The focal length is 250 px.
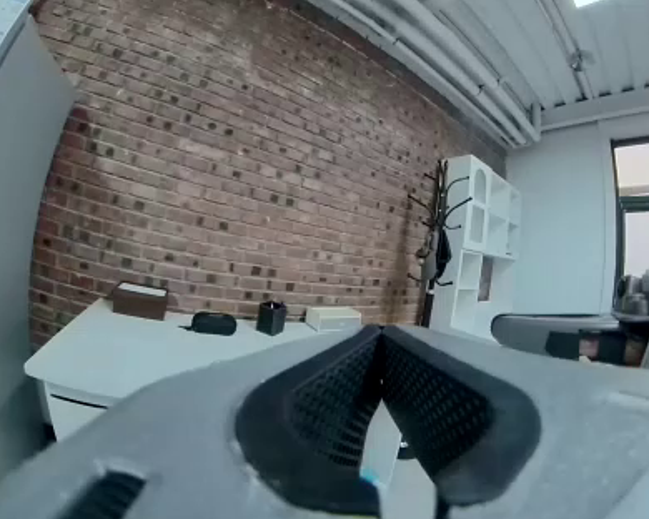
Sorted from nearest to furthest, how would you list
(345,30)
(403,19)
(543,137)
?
(403,19) < (345,30) < (543,137)

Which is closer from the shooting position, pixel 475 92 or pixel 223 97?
pixel 223 97

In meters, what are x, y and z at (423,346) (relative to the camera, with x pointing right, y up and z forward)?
(0.037, -0.036, 0.094)

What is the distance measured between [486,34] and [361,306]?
2.23m

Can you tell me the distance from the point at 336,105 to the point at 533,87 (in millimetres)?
2061

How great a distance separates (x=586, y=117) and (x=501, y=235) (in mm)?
1616

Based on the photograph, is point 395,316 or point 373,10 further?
point 395,316

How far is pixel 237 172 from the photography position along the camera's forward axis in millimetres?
1105

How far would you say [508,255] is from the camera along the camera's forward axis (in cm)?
183.4

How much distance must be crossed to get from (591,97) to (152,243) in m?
3.61

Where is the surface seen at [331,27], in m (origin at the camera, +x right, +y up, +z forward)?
(-0.024, 1.399, 1.146)

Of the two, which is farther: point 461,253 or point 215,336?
point 461,253

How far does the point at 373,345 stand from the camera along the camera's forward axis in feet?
0.36

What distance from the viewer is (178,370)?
2.219ft

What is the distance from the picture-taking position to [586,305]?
4.973ft

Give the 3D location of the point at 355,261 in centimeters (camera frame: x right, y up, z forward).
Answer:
(17.6, -1.7, 146.6)

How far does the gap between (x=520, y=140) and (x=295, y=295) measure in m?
2.57

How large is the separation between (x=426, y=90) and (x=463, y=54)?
0.47 m

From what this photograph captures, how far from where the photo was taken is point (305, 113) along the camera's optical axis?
3.911ft

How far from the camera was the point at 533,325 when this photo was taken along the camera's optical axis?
0.502ft

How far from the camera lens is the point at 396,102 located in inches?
56.85

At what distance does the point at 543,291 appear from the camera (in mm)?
1847

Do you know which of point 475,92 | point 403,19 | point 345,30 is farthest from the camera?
point 475,92
